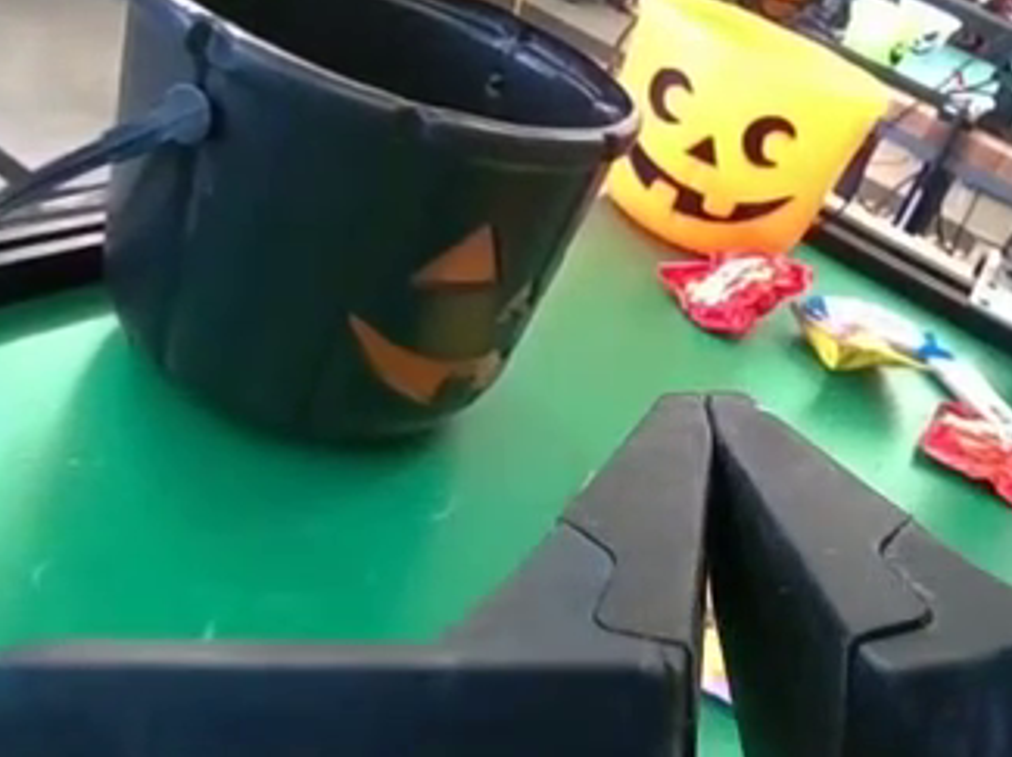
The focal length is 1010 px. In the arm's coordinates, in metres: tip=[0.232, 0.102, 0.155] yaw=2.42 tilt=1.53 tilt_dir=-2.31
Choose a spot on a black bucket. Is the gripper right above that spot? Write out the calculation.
Black bucket: at (350, 166)
Where the gripper would land: below the picture
Error right in the picture ≈ -0.072 m
Error up in the picture ≈ 0.166 m
Picture right, in the arm's axes = (cos(yaw), sin(yaw)) = (cos(2.42), sin(2.42)) = (-0.751, 0.661)
Picture up, in the arm's axes = (-sin(yaw), cos(yaw)) = (-0.661, -0.751)
Move = error right × picture right + error up × picture up = -0.072 × (-0.751, 0.661) + 0.166 × (-0.661, -0.751) = (-0.056, -0.172) m
Target = tip + move = (0.232, 0.102) + (-0.056, -0.172) = (0.176, -0.070) m
Length of the move = √((-0.056)² + (-0.172)²) = 0.181 m
Lined up (within 0.02 m)? 0.181 ≥ 0.02, so no
